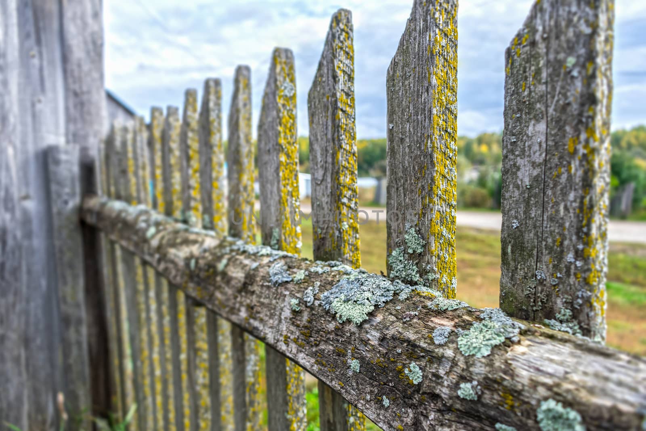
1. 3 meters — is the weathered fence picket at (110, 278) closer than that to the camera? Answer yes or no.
yes
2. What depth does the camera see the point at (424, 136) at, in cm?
63.6 centimeters
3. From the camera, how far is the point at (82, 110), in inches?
62.5 inches
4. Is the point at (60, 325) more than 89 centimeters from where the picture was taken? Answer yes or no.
yes
